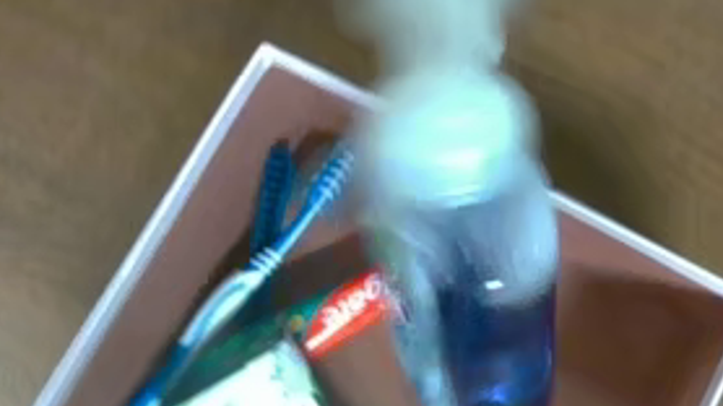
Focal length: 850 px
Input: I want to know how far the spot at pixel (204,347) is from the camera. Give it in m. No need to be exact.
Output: 0.35 metres, roughly.
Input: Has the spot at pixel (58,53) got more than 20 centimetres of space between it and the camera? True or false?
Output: True
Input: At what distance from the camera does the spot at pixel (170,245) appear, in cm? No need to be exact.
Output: The depth is 31 centimetres.
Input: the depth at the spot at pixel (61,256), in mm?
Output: Close to 392 millimetres.
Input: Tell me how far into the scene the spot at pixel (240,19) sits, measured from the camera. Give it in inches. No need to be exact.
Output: 16 inches.
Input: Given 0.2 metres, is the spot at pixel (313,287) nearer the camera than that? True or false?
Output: False
